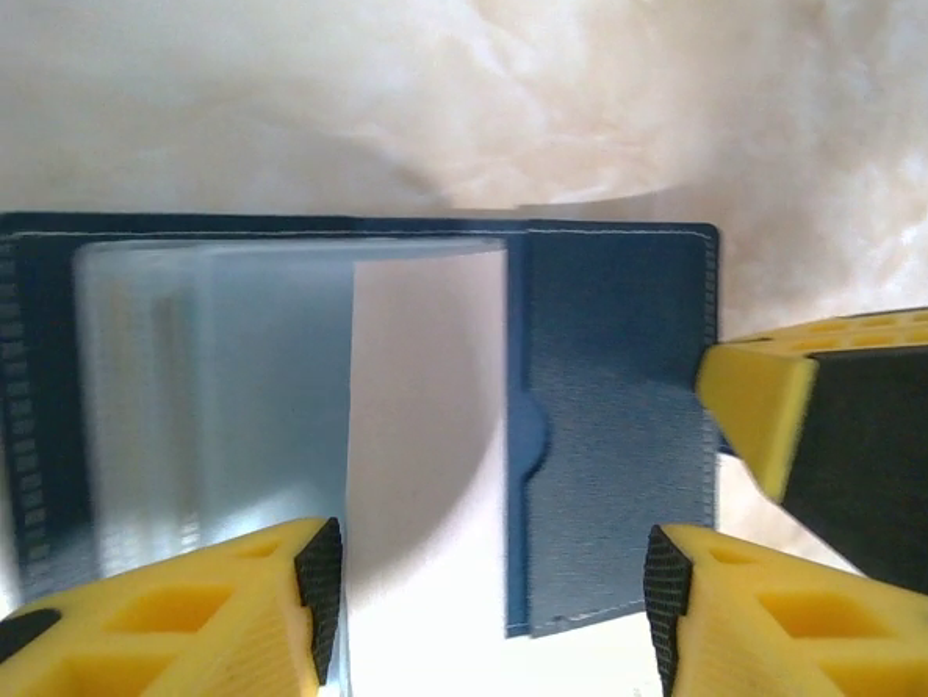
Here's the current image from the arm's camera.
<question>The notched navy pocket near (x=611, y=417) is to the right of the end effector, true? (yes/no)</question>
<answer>yes</answer>
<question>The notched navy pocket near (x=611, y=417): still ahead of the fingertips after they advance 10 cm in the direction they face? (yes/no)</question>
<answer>no</answer>
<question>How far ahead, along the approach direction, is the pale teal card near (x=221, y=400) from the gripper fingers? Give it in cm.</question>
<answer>~2.0 cm</answer>
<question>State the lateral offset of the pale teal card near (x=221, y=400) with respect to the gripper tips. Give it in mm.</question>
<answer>left 47 mm</answer>
